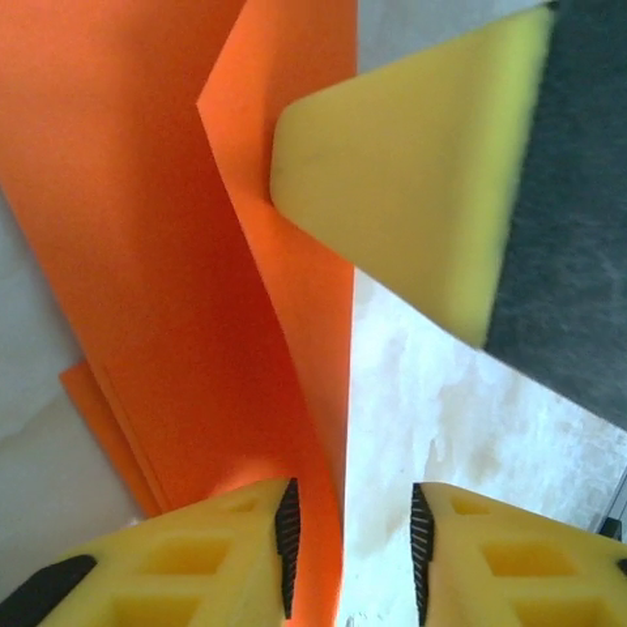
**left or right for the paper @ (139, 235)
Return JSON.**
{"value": "left"}

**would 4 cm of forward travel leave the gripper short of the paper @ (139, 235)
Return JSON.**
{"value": false}

